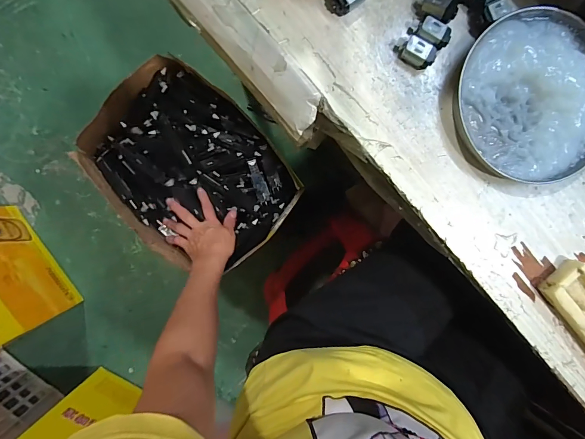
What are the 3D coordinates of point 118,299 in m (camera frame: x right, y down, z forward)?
(-0.458, 0.215, 0.975)

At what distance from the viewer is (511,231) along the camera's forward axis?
0.976ft

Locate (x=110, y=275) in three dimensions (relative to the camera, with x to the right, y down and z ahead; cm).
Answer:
(-47.9, 14.9, 97.5)

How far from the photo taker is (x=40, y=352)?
1.00m

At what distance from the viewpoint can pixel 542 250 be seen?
0.30 meters

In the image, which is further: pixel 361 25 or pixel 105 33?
pixel 105 33

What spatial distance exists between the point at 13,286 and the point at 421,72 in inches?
36.82

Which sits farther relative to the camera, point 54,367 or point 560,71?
point 54,367

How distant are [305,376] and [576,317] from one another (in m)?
0.26

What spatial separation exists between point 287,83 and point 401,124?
0.10 meters

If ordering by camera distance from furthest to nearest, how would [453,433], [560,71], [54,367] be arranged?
[54,367] → [453,433] → [560,71]

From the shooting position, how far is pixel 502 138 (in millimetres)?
290

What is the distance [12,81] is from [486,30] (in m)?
1.10

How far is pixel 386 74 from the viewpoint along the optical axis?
11.41 inches

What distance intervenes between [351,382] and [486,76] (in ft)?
1.02

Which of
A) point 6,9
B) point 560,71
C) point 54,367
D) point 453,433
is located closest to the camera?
point 560,71

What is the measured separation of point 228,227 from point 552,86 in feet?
1.57

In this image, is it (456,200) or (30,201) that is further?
(30,201)

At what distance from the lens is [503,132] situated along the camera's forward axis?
0.949 ft

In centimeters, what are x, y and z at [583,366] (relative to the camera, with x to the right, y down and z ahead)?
(28.5, 14.4, 30.4)

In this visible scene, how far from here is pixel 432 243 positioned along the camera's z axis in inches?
12.26

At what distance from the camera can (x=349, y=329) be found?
1.322 feet

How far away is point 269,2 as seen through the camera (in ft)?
0.94
